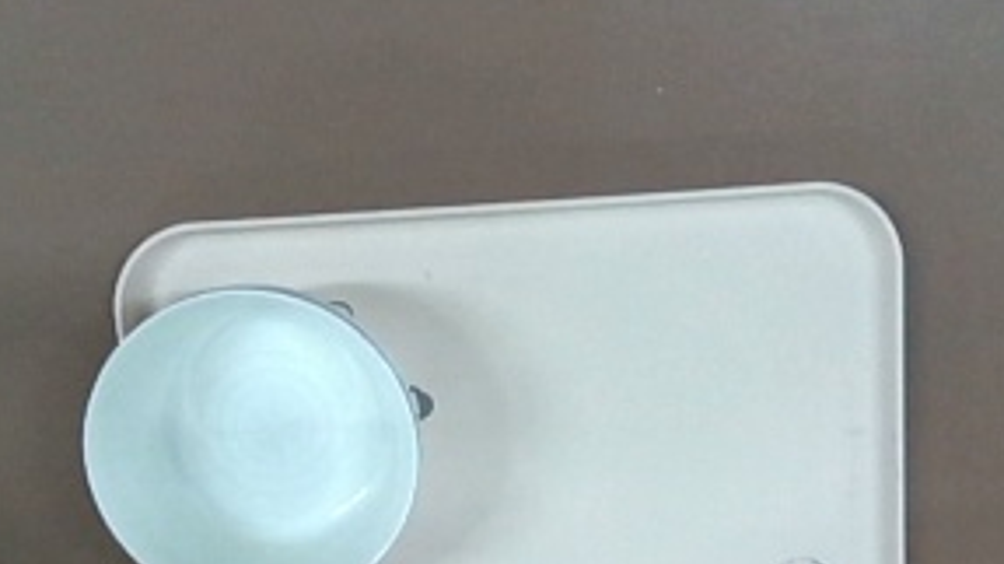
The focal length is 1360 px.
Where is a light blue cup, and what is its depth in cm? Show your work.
Pixel: (250, 429)
Opposite edges: (85, 448), (418, 448)
Size in pixels = 418 - 85 = 333 px
Physical size ~ 11.8 cm
Distance = focal length * physical size / size in pixels = 1360 * 11.8 / 333 = 48.2 cm
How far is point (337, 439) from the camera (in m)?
0.525
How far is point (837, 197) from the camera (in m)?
0.530
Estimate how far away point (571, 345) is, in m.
0.540
